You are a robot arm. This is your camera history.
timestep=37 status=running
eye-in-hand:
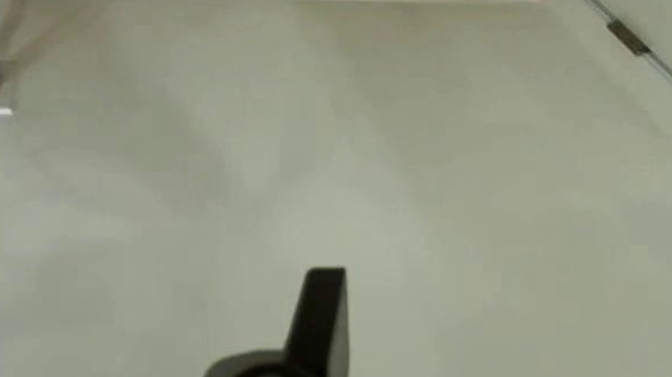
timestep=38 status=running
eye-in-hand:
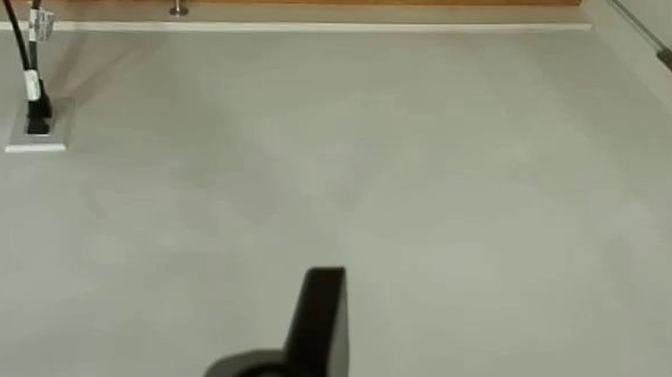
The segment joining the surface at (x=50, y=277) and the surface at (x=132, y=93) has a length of 36.4 cm.
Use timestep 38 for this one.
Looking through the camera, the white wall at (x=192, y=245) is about 89.8 cm away.
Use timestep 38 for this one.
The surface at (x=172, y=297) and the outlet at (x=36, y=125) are 35.9 cm apart.
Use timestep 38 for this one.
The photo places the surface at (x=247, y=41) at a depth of 128.5 cm.
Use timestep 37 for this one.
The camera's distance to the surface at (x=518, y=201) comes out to 92.7 cm.
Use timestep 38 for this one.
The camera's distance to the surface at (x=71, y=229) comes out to 91.7 cm.
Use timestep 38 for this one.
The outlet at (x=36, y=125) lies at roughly 106.5 cm from the camera.
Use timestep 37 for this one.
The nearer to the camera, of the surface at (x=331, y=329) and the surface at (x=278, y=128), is the surface at (x=331, y=329).
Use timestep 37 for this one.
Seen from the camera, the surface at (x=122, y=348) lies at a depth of 73.8 cm.
